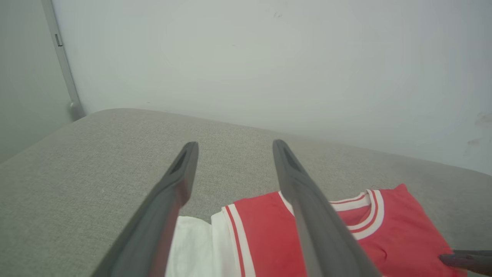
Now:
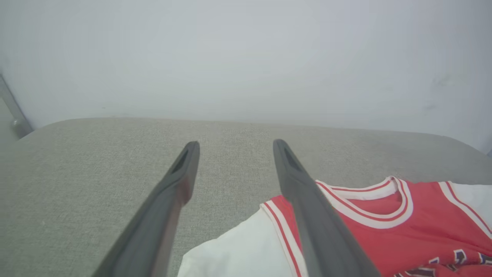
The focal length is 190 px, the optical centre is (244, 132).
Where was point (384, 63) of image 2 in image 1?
[426, 91]
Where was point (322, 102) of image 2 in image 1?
[356, 122]
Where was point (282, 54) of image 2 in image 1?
[322, 71]
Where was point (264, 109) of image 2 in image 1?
[297, 121]
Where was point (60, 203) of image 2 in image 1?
[117, 176]
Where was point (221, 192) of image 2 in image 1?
[257, 190]
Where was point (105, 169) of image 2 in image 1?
[156, 154]
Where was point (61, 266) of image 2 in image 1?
[116, 229]
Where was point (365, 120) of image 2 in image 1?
[400, 146]
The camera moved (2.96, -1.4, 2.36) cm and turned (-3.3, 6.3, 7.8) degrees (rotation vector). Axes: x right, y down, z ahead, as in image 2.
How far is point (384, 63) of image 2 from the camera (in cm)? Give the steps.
Match in image 1: (426, 91)
Lens distortion: too large to triangulate
Depth by eye ≈ 55.5 cm
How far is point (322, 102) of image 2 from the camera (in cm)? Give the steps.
Match in image 1: (356, 122)
Lens distortion: small
Corrected for the turn = (356, 122) rotated by (3.3, -6.3, -7.8) degrees = (327, 99)
Shift in x = 327 - 322 = 5 px, too small to triangulate
Depth by eye ≈ 60.7 cm
